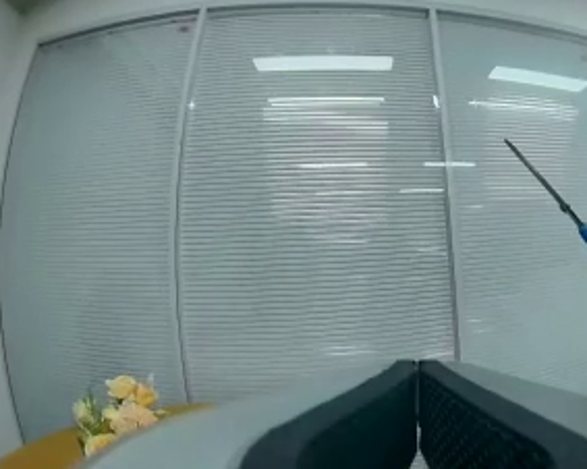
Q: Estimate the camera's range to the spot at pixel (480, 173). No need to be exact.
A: Somewhere near 1.07 meters.
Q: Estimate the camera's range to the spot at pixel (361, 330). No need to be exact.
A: Somewhere near 1.13 meters.
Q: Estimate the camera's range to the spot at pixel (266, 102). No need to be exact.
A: Somewhere near 1.27 meters.
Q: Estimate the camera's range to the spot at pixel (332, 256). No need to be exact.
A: Somewhere near 1.17 meters.
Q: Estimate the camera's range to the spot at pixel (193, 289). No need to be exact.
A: Somewhere near 1.27 meters.
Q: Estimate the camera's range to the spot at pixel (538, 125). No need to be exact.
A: Somewhere near 1.03 meters.
